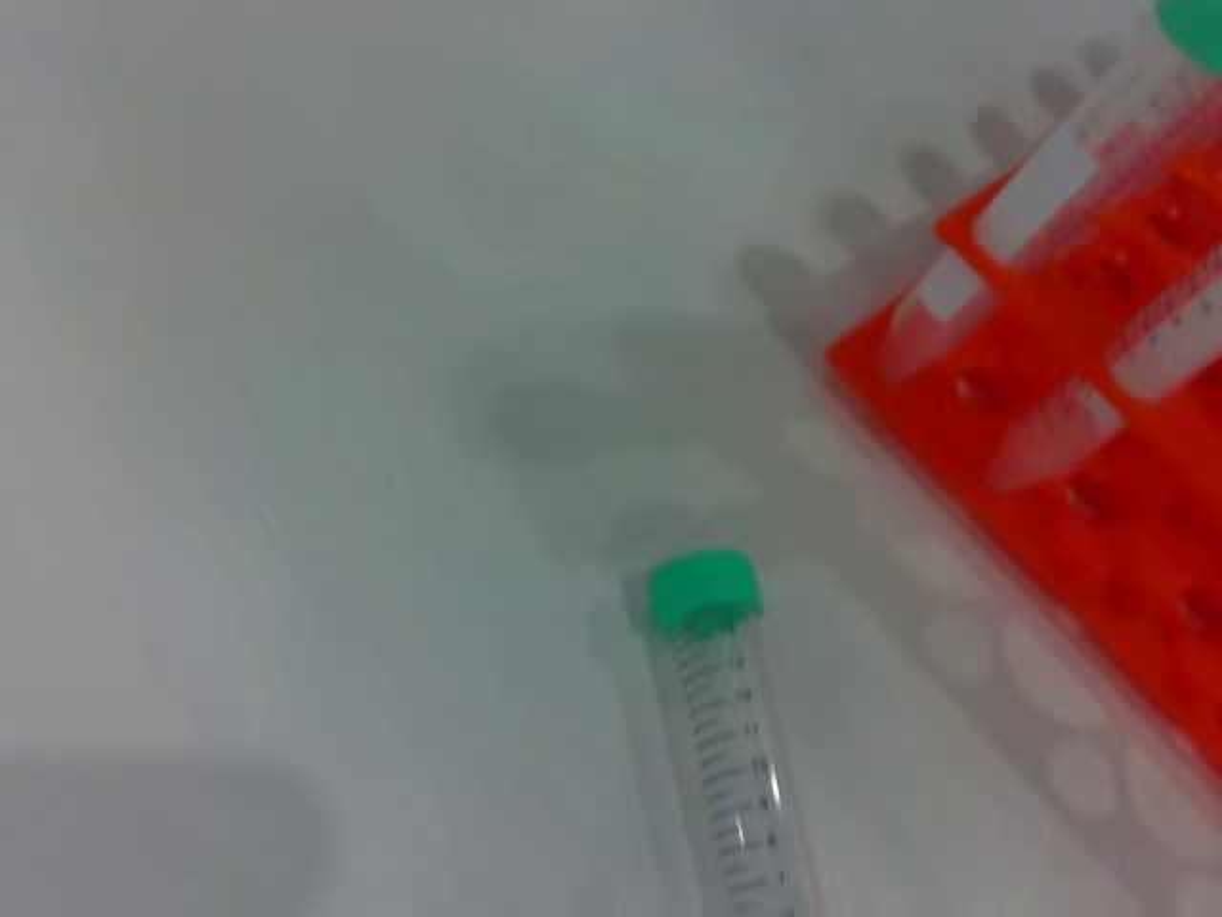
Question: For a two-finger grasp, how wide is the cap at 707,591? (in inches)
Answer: 0.8 in

